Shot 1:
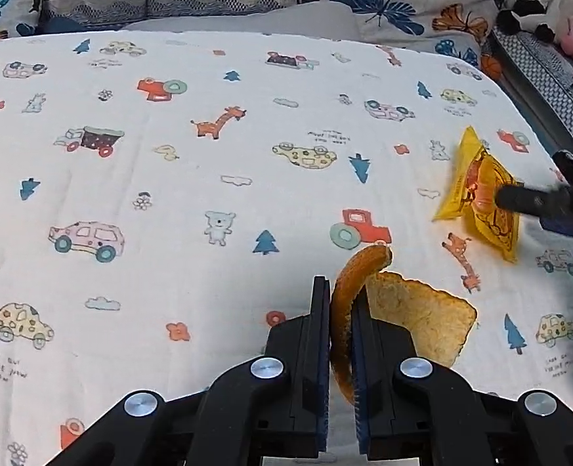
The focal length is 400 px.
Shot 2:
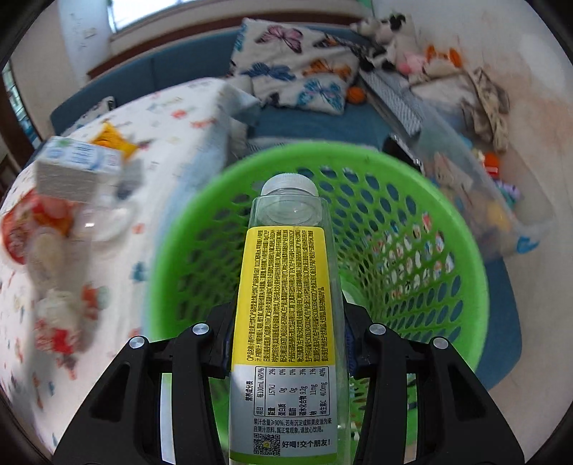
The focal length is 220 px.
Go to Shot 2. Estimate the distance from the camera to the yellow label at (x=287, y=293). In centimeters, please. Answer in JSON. {"answer_cm": 8.0}
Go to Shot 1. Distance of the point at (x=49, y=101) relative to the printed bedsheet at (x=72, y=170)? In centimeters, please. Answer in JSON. {"answer_cm": 9.2}
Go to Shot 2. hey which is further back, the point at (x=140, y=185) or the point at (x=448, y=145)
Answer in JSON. {"answer": "point at (x=448, y=145)"}
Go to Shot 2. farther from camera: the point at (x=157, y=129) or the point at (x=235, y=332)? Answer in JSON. {"answer": "point at (x=157, y=129)"}
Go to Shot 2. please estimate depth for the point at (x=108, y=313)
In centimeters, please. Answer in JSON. {"answer_cm": 12.4}
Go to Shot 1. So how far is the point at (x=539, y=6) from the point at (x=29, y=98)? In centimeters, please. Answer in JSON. {"answer_cm": 134.6}
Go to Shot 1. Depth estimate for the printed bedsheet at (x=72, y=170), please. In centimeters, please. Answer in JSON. {"answer_cm": 26.9}
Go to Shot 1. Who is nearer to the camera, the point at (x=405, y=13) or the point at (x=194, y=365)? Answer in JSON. {"answer": "point at (x=194, y=365)"}
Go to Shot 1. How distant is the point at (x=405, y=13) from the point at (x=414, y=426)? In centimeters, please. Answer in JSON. {"answer_cm": 111.5}
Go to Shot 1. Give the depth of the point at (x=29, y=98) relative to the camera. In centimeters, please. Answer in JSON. {"answer_cm": 30.0}
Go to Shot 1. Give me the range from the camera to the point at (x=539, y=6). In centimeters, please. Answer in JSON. {"answer_cm": 94.0}
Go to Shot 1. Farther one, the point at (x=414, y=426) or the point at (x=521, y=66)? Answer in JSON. {"answer": "point at (x=521, y=66)"}
